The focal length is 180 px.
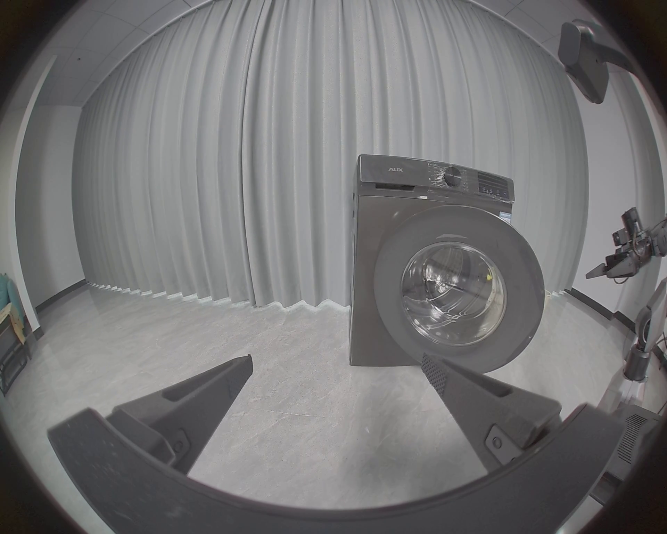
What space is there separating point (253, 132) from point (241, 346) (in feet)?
4.028

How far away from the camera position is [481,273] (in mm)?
569

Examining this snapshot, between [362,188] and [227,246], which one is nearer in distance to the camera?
[362,188]

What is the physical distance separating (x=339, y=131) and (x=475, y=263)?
938 millimetres

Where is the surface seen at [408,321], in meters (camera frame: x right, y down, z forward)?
(0.287, 0.207, 0.633)

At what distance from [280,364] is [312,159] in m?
1.090

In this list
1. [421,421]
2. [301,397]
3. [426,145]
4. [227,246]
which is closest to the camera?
[421,421]

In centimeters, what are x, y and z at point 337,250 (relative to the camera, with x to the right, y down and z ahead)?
(2.9, -9.8, 110.8)

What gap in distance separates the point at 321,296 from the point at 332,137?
1.010 m

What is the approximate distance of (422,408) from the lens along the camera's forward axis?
52.9 centimetres

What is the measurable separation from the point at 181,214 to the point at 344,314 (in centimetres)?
134.0

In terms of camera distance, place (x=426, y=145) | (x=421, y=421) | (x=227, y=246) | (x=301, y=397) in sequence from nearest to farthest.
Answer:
(x=421, y=421), (x=301, y=397), (x=426, y=145), (x=227, y=246)

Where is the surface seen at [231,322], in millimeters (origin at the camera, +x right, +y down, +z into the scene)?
(-651, 359, 1049)

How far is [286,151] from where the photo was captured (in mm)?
940

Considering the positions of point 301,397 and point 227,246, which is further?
point 227,246

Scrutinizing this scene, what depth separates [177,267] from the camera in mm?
1155

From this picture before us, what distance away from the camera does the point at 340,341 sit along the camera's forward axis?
92.7 centimetres

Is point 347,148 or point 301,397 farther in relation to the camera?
point 347,148

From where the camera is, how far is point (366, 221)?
1.765ft

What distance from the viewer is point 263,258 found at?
115.3cm

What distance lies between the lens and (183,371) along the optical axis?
635 millimetres

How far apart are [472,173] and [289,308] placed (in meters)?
1.234

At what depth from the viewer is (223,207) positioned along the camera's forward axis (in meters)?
0.999
